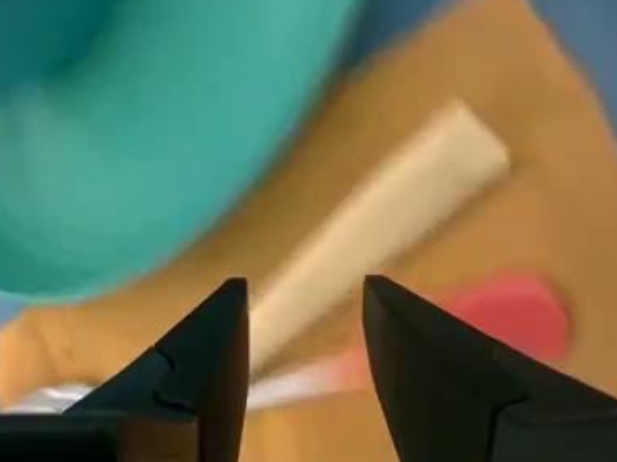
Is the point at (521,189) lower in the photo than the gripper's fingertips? no
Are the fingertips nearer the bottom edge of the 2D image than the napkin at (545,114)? yes
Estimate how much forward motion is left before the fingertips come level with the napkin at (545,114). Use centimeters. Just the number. 3.7
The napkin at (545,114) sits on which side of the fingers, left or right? right
